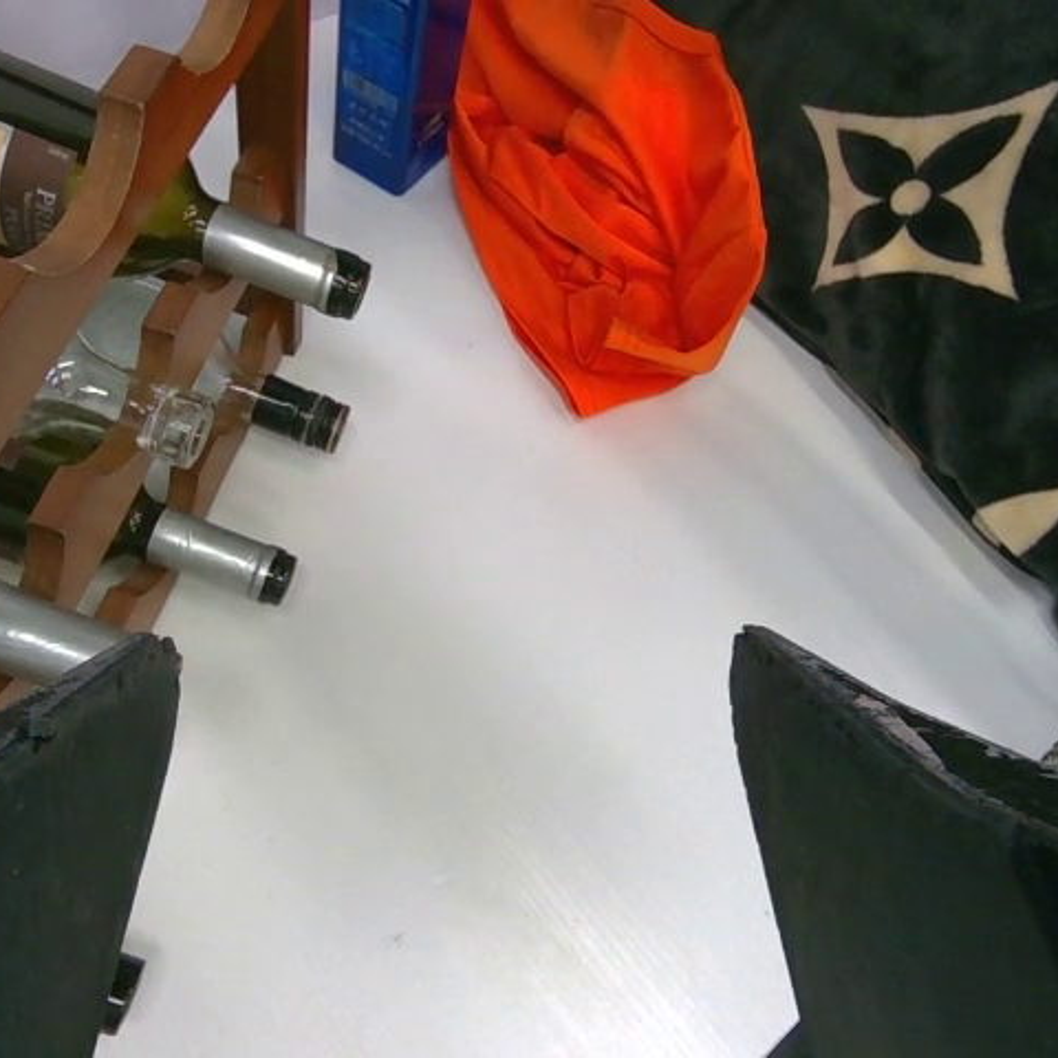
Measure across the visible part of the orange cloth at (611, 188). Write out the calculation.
Real size ≈ 18.1 cm
Edges: (466, 223), (752, 156)
Apparent size = √((752 - 466)² + (223 - 156)²) = 294 px
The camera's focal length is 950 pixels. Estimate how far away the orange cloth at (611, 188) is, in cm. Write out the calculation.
Distance from the camera = focal length · real size / apparent size = 950 · 18.1 / 294 = 58.5 cm
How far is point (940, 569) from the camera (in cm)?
57.2
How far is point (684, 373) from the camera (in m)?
0.568
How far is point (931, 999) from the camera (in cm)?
8.6
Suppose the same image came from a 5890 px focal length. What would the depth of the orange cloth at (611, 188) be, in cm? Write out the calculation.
Distance from the camera = focal length · real size / apparent size = 5890 · 18.1 / 294 = 362.6 cm
